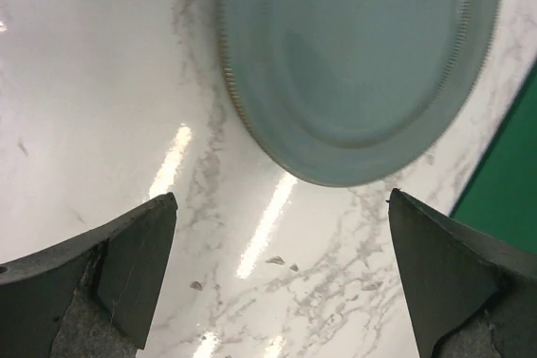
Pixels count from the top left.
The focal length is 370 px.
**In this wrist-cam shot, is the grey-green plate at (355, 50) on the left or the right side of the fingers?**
Right.

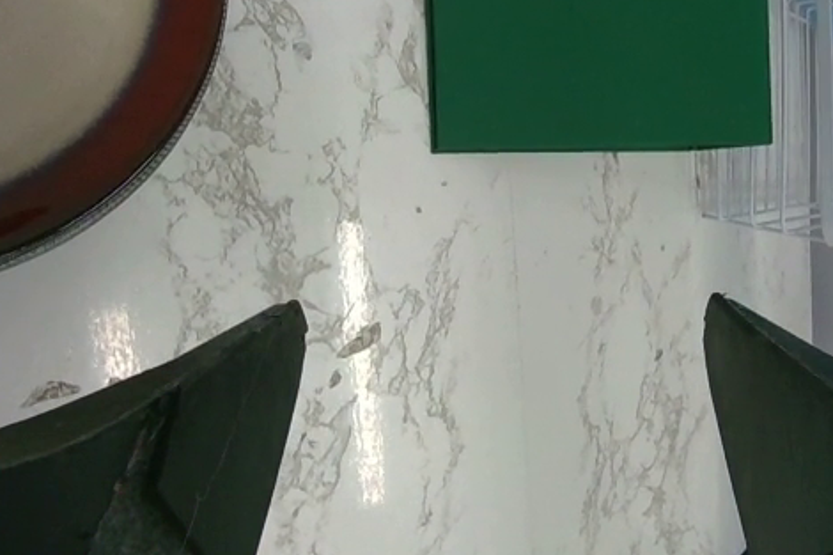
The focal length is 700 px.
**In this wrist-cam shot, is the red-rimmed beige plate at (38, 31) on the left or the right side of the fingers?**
Left.

